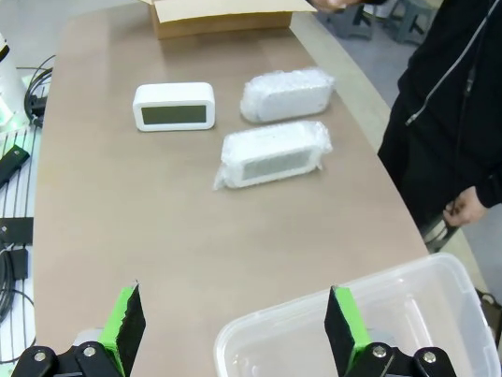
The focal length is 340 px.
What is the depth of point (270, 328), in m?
0.37
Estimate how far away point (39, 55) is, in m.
2.16
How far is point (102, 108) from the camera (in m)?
0.61
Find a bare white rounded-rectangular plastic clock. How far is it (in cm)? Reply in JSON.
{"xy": [174, 106], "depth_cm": 53.3}
